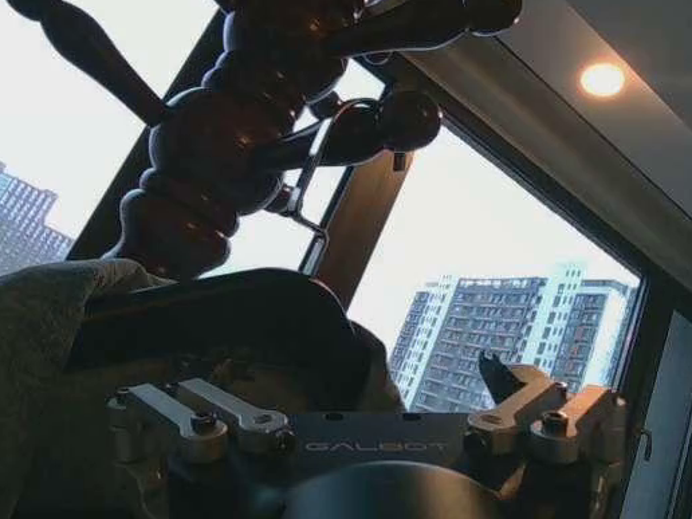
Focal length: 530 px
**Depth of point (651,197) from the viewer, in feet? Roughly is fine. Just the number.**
6

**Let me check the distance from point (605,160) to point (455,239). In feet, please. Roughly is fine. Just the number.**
2

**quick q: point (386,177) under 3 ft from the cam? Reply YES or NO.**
NO

